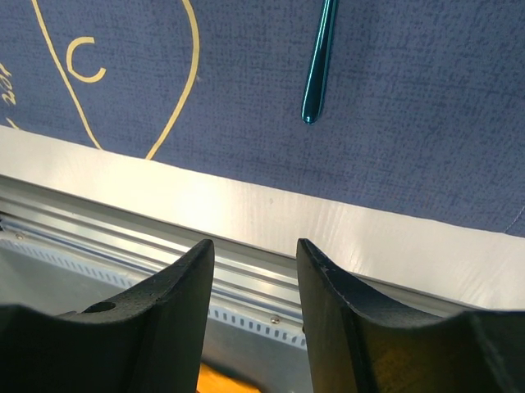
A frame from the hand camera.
> How far do the arm's fingertips sit from the teal spoon? [cm]
about 9.7 centimeters
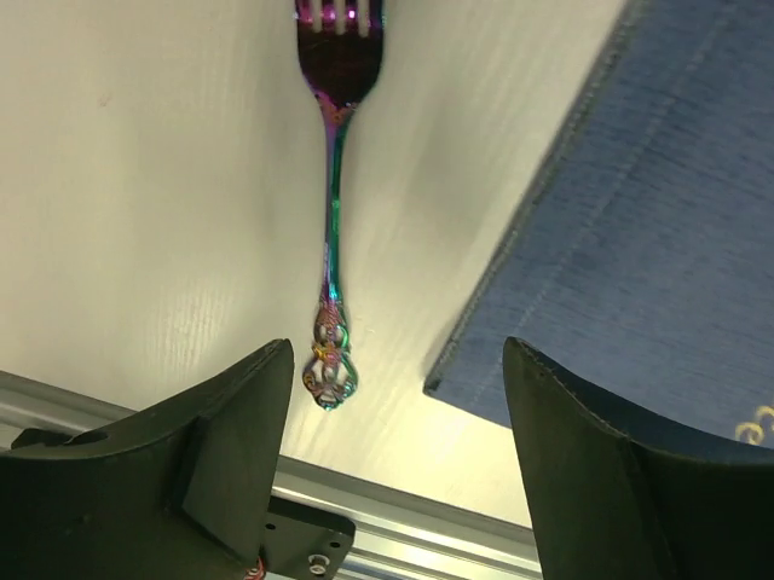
> How far do the arm's fingertips sit from the fork? [cm]
about 9.3 centimeters
